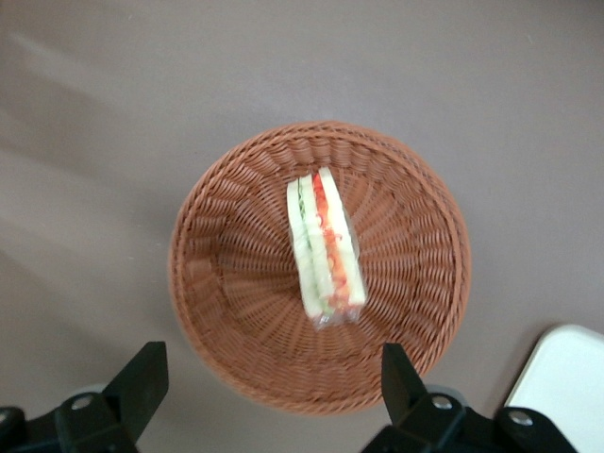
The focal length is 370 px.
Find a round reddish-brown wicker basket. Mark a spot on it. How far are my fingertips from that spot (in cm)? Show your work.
Where the fingertips would meet: pixel (277, 348), depth ≈ 16.3 cm
Round reddish-brown wicker basket: pixel (236, 282), depth ≈ 40.0 cm
Ahead = object depth - fingertip depth = 40.0 - 16.3 = 23.7 cm
Right of the fingertips ≈ -6.2 cm
Down from the fingertips ≈ 0.3 cm
Straight-line distance = sqrt(ahead^2 + right^2 + down^2) = sqrt(23.7^2 + (-6.2)^2 + 0.3^2) = 24.5 cm
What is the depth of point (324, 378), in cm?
39.5
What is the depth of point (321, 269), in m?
0.289
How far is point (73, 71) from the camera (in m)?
0.381
